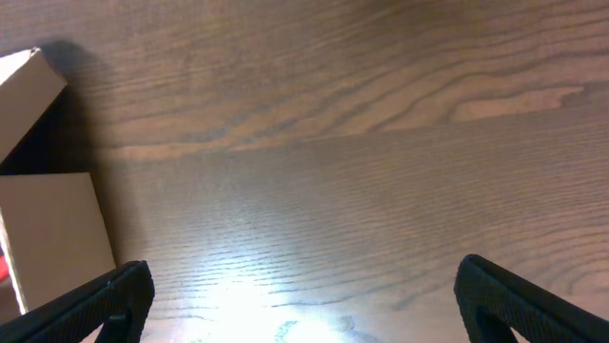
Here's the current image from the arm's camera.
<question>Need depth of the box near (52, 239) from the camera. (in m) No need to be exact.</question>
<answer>0.27m</answer>
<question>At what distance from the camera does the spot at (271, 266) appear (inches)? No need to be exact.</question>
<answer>12in</answer>
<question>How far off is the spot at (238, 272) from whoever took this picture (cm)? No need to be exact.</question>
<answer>32cm</answer>
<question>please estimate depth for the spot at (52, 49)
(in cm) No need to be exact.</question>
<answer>33cm</answer>
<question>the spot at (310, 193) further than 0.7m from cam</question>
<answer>nope</answer>
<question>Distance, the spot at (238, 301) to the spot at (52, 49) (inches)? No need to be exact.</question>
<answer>13in</answer>
